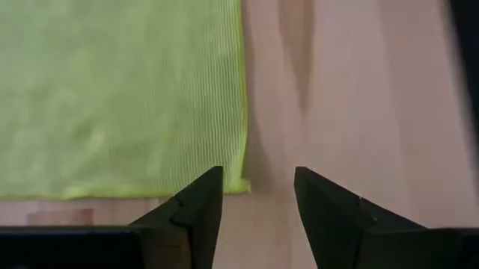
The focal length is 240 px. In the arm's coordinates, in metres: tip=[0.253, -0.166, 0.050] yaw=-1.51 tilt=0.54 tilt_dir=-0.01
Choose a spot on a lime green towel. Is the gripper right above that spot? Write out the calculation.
Lime green towel: pixel (123, 96)
Spot straight below the gripper: (252, 180)
Offset right in the picture ≈ -0.095 m
Offset up in the picture ≈ 0.060 m
Picture right, in the arm's axes = (cos(yaw), sin(yaw)) = (cos(-1.51), sin(-1.51)) = (0.061, -0.998)
Picture up, in the arm's axes = (-sin(yaw), cos(yaw)) = (0.998, 0.061)
Move = offset right × picture right + offset up × picture up = -0.095 × (0.061, -0.998) + 0.060 × (0.998, 0.061) = (0.054, 0.098) m
New position = tip + move = (0.253, -0.166) + (0.054, 0.098) = (0.307, -0.068) m
Length of the move = √(0.054² + 0.098²) = 0.112 m
Lined up (within 0.02 m)? 0.112 ≥ 0.02, so no
